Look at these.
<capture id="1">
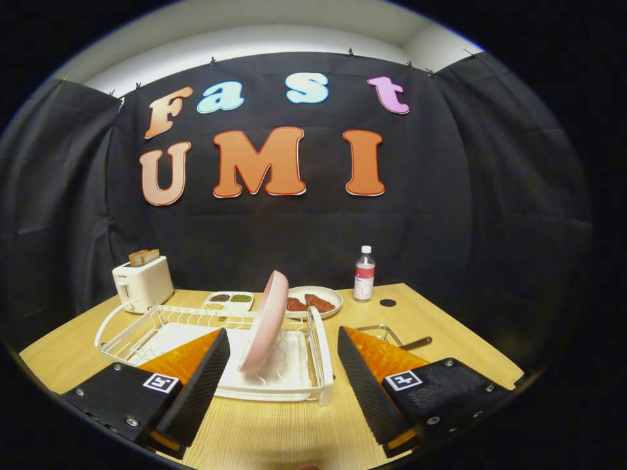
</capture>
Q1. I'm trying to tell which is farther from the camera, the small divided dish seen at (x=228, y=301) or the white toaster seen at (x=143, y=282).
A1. the small divided dish

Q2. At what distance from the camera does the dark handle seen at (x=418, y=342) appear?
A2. 36.0 cm

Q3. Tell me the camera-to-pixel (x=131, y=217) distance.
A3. 69.1 cm

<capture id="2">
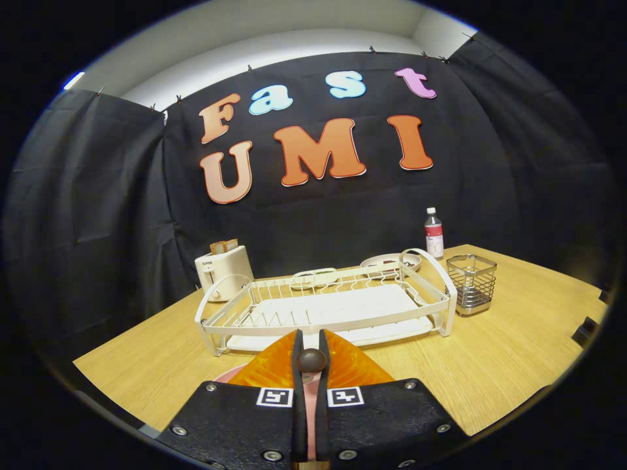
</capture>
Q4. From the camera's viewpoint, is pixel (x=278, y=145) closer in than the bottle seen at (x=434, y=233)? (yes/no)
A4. no

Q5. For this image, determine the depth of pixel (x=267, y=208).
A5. 85.9 cm

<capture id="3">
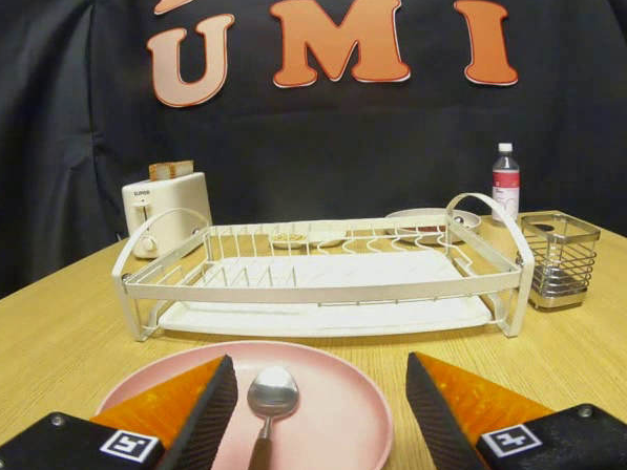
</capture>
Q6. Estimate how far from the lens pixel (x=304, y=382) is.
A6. 24.7 cm

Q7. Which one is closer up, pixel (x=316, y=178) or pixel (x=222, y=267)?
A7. pixel (x=222, y=267)

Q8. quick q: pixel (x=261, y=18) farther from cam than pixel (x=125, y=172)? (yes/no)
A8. no

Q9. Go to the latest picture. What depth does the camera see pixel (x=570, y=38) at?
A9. 61.6 cm

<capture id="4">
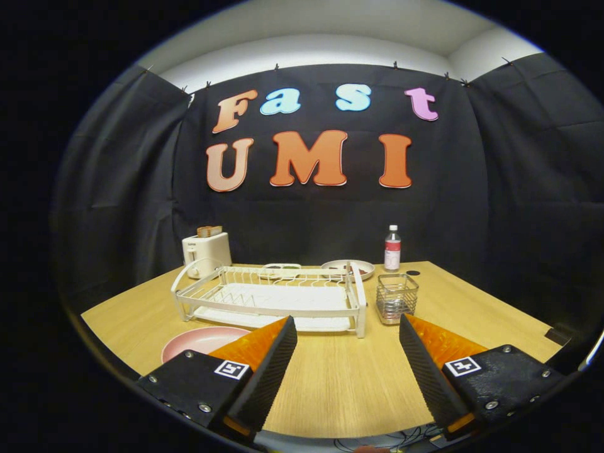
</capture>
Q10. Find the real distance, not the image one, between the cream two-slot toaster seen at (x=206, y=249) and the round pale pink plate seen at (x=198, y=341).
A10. 40.4 cm

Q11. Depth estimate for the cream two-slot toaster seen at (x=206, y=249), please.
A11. 64.1 cm

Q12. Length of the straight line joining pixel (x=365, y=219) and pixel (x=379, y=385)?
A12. 76.9 cm

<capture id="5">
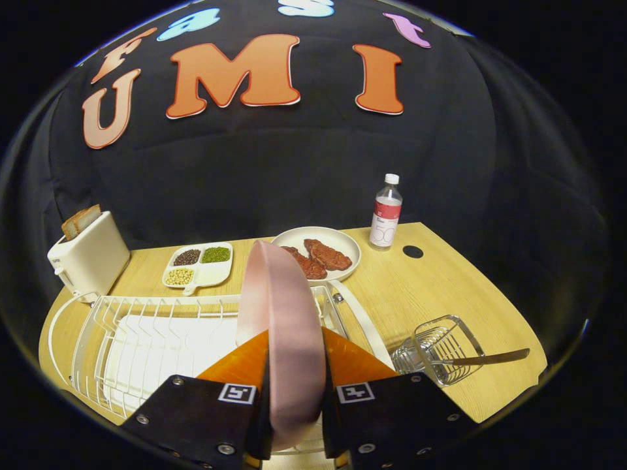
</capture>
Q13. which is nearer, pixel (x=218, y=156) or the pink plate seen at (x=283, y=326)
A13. the pink plate seen at (x=283, y=326)

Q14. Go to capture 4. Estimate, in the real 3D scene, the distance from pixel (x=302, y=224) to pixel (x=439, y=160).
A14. 75.2 cm

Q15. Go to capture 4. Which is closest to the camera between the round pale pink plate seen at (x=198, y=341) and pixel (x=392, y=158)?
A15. the round pale pink plate seen at (x=198, y=341)

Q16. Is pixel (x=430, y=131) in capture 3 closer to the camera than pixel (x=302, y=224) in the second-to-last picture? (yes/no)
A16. yes

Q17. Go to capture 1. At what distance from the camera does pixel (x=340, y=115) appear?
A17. 71.8 cm

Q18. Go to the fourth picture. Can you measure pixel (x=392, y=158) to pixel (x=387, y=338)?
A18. 83.3 cm

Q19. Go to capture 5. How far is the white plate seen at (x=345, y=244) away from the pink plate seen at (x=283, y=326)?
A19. 40.7 cm

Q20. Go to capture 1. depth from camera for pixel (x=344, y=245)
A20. 79.1 cm

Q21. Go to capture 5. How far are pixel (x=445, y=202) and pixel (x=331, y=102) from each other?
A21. 54.0 cm

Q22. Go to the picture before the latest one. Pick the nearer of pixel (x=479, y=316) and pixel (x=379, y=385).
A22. pixel (x=379, y=385)

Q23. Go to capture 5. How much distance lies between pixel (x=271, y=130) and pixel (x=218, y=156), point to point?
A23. 15.5 cm

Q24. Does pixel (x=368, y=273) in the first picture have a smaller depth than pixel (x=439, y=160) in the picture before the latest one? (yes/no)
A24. yes

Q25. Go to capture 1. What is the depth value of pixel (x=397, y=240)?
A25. 80.8 cm

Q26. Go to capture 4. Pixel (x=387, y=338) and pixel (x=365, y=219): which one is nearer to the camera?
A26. pixel (x=387, y=338)

